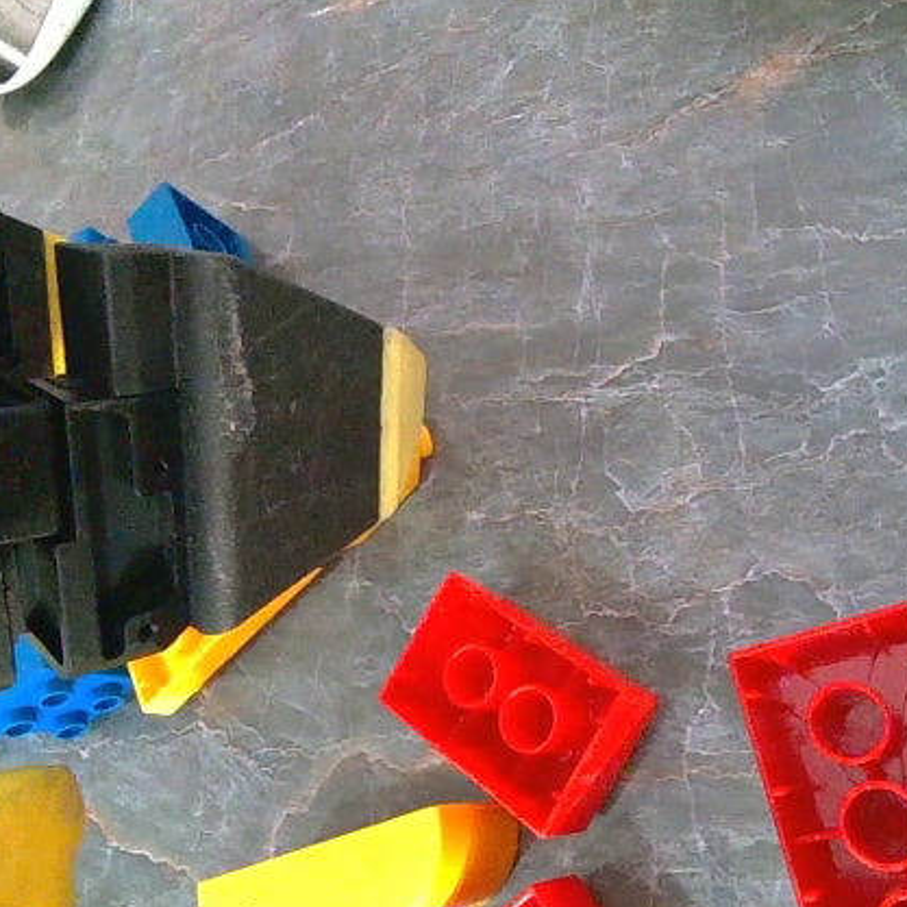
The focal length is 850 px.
Input: If an outpainting tool extended the scene outward past the curved yellow lego at <366, 897>, away from the blue brick at <48, 703>, which border would grow, right or left?
Output: right
Input: If you swept your eyes up from the bottom edge of the picture, which of the curved yellow lego at <366, 897> or the blue brick at <48, 703> would you come to first?
Output: the curved yellow lego
Input: Which way should I push the blue brick at <48, 703> to get it closer to the curved yellow lego at <366, 897>: left or right, from the camera's view?
Output: right
Input: Tearing strips off a print of this image starting at its top, which of the blue brick at <48, 703> or the curved yellow lego at <366, 897> is torn away first?
Output: the blue brick
Input: If a point cloud filter discards everything nearer than a cutoff distance, which of the blue brick at <48, 703> or the curved yellow lego at <366, 897> could survive while the other is cut?
Output: the blue brick
